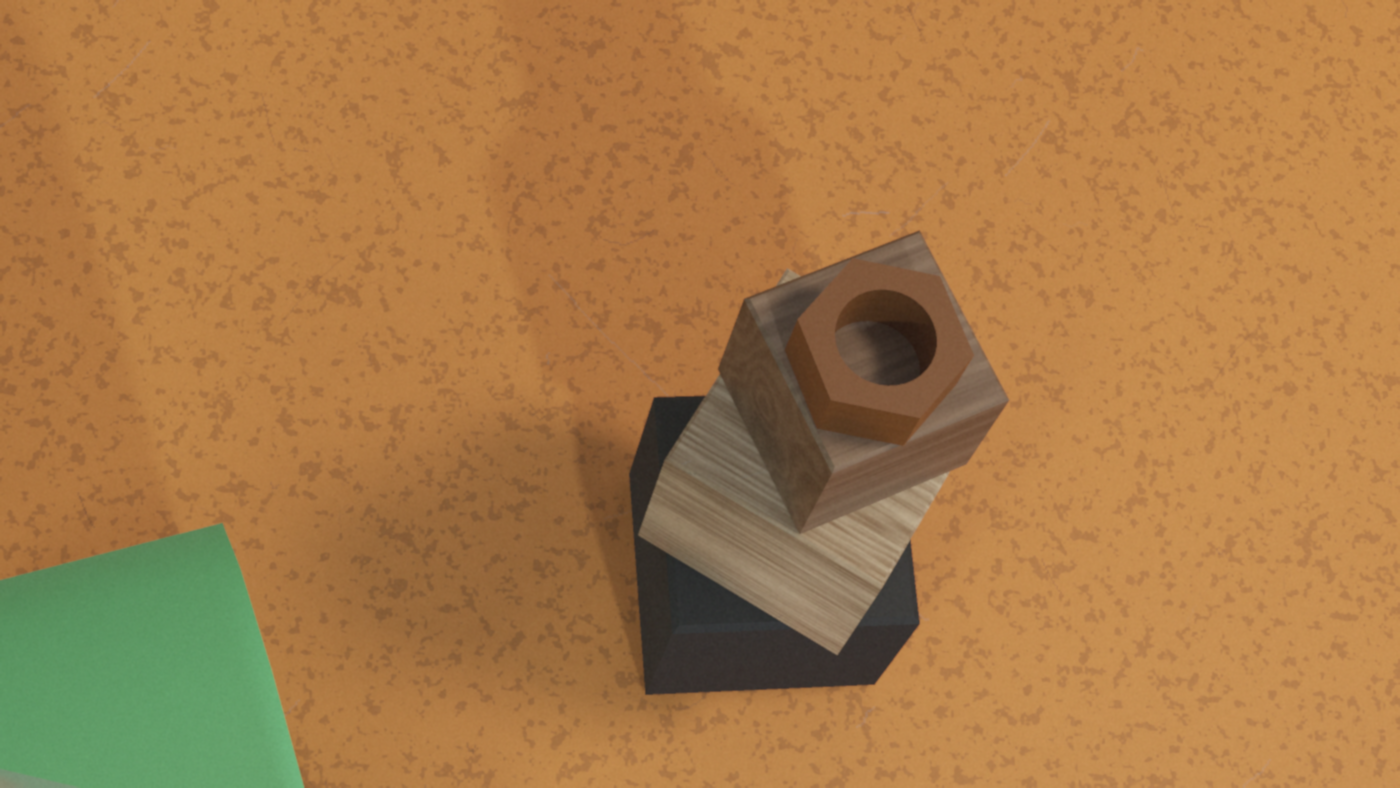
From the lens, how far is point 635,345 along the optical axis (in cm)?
58.3

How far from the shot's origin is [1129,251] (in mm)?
607

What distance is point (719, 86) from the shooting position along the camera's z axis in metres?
0.609

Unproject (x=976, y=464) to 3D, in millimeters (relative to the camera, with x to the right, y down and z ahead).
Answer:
(60, 15, 583)

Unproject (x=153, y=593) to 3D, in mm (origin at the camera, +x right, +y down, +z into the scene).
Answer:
(-78, 29, 383)

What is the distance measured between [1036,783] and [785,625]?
80 mm

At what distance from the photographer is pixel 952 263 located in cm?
60.0

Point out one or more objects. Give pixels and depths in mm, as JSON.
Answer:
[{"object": "nut", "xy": [899, 310], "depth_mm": 445}]

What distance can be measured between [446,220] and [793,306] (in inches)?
6.14

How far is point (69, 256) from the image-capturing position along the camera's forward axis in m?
0.573

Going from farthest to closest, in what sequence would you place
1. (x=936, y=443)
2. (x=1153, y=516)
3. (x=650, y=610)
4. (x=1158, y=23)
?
(x=1158, y=23), (x=1153, y=516), (x=650, y=610), (x=936, y=443)

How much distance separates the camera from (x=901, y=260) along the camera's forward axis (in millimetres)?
457

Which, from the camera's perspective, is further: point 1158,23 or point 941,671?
point 1158,23

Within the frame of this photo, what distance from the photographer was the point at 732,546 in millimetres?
493

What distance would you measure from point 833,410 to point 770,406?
0.027m

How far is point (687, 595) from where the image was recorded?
0.513 meters

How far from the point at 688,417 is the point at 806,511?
0.068 m

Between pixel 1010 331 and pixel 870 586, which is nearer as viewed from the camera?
pixel 870 586
